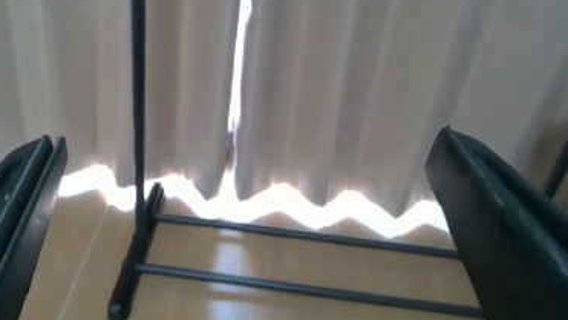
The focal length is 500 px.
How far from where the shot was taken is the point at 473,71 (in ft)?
3.470

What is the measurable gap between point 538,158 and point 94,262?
96.1 cm

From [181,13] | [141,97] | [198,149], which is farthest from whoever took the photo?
[198,149]

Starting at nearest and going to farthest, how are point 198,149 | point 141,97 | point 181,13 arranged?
point 141,97 → point 181,13 → point 198,149

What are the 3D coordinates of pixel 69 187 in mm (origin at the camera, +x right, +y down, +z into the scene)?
(-520, 65, 1162)

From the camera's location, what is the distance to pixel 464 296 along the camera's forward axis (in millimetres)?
1080

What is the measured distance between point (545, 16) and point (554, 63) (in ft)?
0.309

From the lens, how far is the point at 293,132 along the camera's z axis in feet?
3.705

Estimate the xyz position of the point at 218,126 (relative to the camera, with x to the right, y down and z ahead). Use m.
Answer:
(-0.147, -0.074, 1.091)

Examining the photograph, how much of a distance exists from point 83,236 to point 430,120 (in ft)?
2.517

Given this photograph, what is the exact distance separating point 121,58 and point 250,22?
27.4 cm

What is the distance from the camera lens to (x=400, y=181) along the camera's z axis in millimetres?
1166

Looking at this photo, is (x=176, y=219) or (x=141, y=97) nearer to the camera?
(x=141, y=97)

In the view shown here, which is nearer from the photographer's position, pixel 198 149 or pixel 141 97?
pixel 141 97

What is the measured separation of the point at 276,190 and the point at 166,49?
0.416 meters

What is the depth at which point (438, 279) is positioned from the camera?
1109 mm

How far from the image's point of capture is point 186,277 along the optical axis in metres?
0.998

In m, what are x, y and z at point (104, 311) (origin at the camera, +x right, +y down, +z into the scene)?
(-0.338, 0.286, 0.908)

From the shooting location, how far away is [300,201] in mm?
1214

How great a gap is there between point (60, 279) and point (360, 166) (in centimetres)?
69.3

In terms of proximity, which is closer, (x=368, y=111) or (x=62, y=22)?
(x=62, y=22)

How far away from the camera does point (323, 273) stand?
42.41 inches

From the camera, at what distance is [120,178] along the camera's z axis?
1.164m
